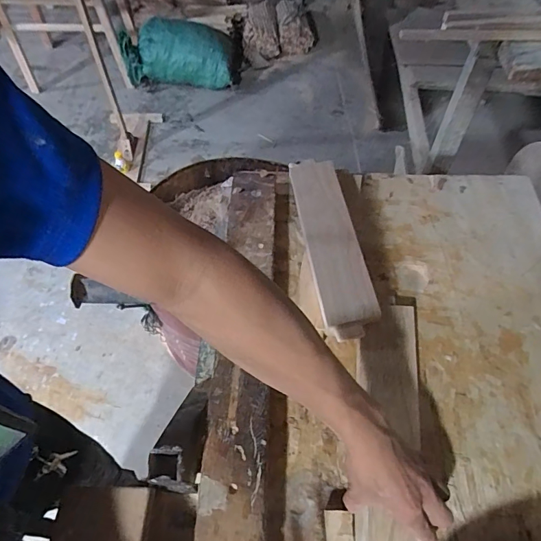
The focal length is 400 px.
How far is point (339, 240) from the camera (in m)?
0.573
